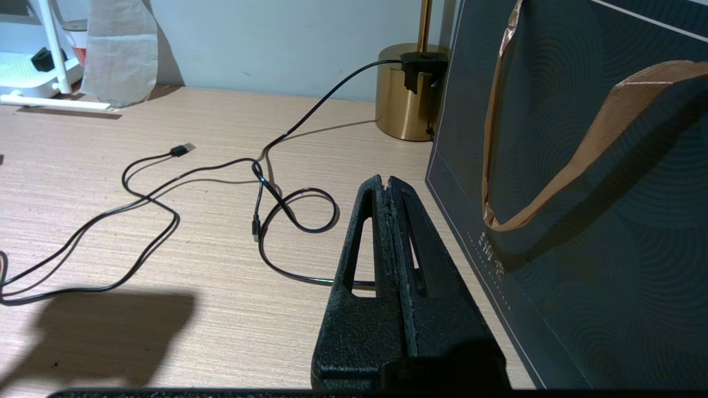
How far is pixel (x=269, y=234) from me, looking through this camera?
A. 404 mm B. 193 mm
A. 404 mm
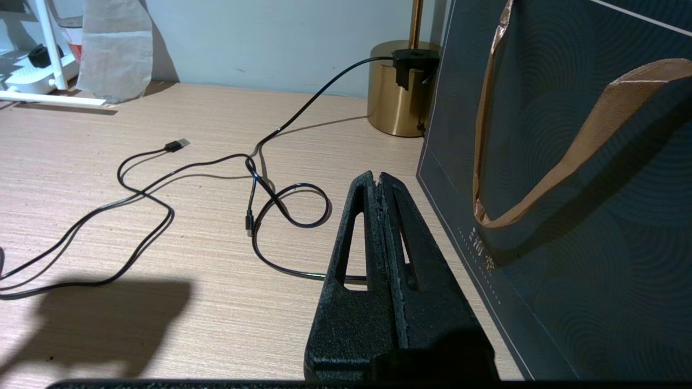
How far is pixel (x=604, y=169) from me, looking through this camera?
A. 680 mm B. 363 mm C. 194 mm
C. 194 mm
